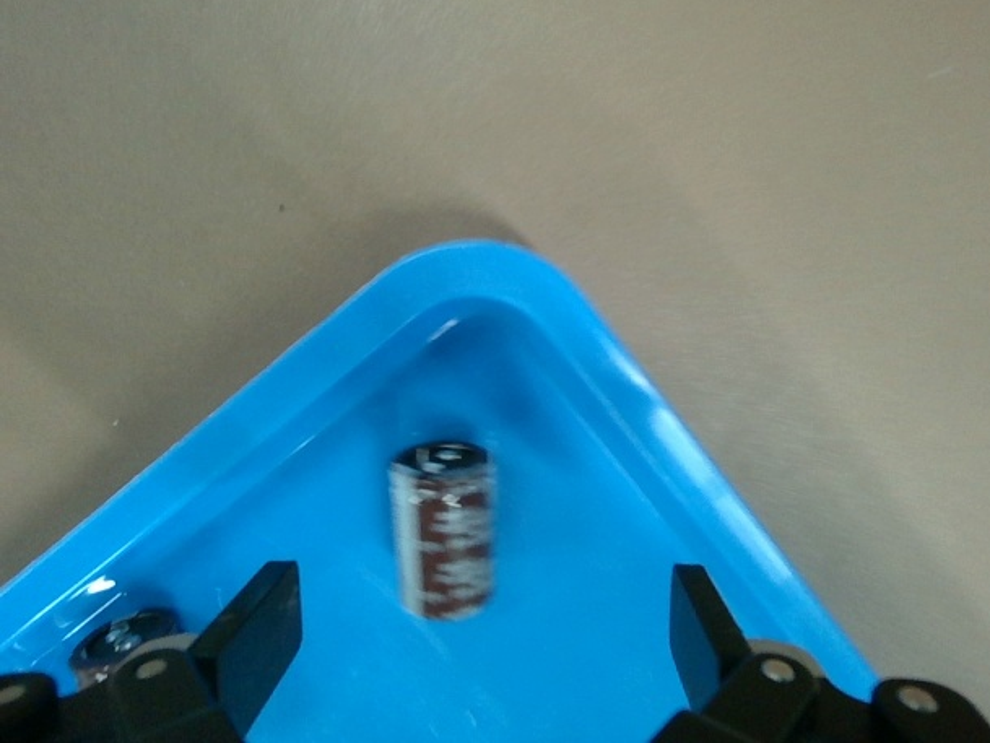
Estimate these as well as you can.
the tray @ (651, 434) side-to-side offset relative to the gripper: 44 mm to the right.
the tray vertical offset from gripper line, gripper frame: 41 mm up.
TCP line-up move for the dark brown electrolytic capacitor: 13 mm to the left, then 12 mm up.
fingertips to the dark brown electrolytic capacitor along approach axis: 18 mm.
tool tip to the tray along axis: 9 mm.
